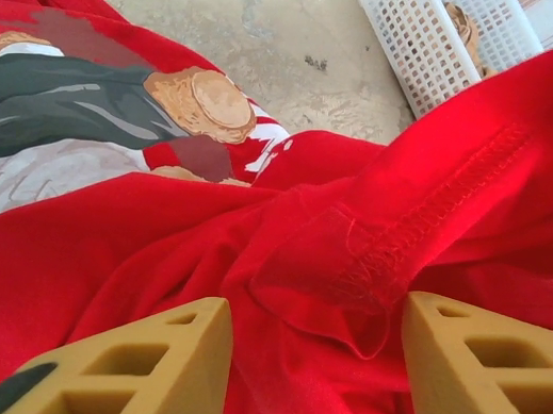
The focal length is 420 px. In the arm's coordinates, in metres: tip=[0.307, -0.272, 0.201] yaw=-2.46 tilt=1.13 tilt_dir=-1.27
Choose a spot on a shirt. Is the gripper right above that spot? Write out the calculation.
Shirt: at (400, 237)
Where the gripper would land: (98, 365)
Error right in the picture: about 0.012 m
Error up in the picture: about 0.016 m
Picture right, in the arm's axes = (cos(yaw), sin(yaw)) = (cos(-2.46), sin(-2.46)) = (-0.777, -0.630)
Picture up, in the arm's axes = (-sin(yaw), cos(yaw)) = (0.630, -0.777)
Move = error right * picture right + error up * picture up = 0.012 * (-0.777, -0.630) + 0.016 * (0.630, -0.777) = (0.001, -0.020) m
Target = tip + move = (0.307, -0.272) + (0.001, -0.020) = (0.308, -0.292) m
Distance to move = sqrt(0.001^2 + (-0.020)^2) = 0.02002 m
Lined up (within 0.02 m)? 0.02002 >= 0.02, so no
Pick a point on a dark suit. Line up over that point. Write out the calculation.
Dark suit: at (91, 111)
Where the gripper would land: (98, 365)
Error right in the picture: about -0.046 m
Error up in the picture: about 0.117 m
Picture right, in the arm's axes = (cos(yaw), sin(yaw)) = (cos(-2.46), sin(-2.46)) = (-0.777, -0.630)
Picture up, in the arm's axes = (-sin(yaw), cos(yaw)) = (0.630, -0.777)
Move = error right * picture right + error up * picture up = -0.046 * (-0.777, -0.630) + 0.117 * (0.630, -0.777) = (0.109, -0.062) m
Target = tip + move = (0.307, -0.272) + (0.109, -0.062) = (0.416, -0.334) m
Distance to move = sqrt(0.109^2 + (-0.062)^2) = 0.125 m
Lined up already (within 0.02 m)? 0.125 >= 0.02, so no
